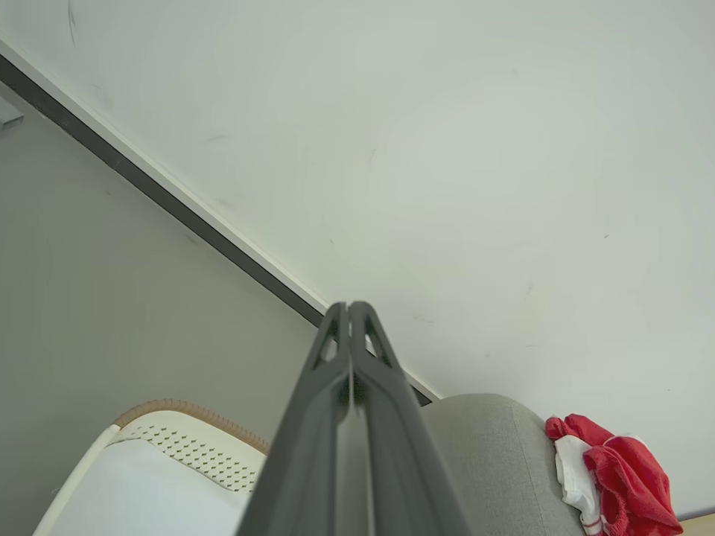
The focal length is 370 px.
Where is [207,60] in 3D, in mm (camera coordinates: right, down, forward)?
(-234, -325, 565)

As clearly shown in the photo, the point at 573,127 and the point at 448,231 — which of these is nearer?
the point at 573,127

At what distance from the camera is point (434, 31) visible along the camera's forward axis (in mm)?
531

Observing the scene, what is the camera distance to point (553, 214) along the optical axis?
68.0cm

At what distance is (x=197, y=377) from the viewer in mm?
574

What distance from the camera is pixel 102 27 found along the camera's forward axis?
54.2 centimetres

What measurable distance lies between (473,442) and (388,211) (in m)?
0.43

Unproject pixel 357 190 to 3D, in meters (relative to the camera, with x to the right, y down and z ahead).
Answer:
(-0.001, -0.142, 0.675)

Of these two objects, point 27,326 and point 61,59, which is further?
point 61,59

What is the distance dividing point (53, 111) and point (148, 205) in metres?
0.22

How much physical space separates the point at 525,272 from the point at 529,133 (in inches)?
11.11

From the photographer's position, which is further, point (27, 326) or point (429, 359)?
point (429, 359)

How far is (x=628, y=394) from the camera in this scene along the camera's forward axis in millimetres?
951

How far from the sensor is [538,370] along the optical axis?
3.032ft

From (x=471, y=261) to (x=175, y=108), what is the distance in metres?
0.61

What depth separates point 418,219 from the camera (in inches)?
27.70

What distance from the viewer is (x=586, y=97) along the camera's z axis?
567 mm

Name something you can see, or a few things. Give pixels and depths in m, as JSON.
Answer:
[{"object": "clothing", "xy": [609, 476], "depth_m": 0.514}]
